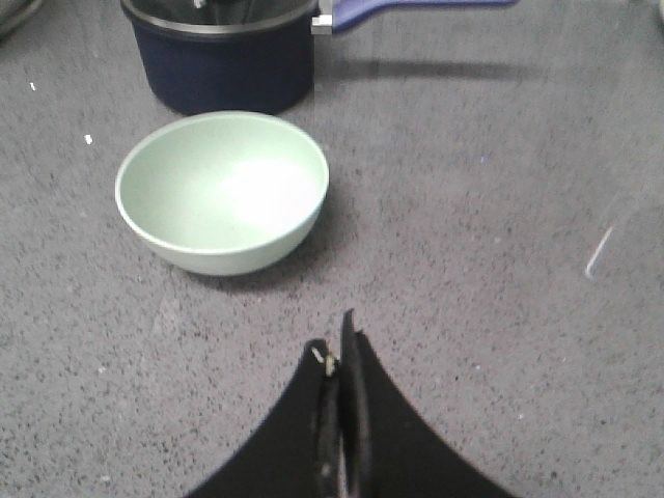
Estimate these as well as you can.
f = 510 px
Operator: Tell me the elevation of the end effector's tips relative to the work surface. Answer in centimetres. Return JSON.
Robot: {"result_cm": 17.1}
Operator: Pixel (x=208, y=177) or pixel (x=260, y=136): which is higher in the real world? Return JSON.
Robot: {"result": "pixel (x=260, y=136)"}
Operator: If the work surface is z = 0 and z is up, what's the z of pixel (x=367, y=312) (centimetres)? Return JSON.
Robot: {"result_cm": 0.0}
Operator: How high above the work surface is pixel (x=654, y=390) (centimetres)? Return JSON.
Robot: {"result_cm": 0.0}
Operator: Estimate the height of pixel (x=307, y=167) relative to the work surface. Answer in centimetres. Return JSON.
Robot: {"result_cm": 3.9}
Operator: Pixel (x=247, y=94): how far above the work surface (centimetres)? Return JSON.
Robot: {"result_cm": 3.2}
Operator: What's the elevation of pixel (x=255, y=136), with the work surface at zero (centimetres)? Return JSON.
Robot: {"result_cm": 4.1}
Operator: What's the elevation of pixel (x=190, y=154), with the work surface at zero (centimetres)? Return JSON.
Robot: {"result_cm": 3.5}
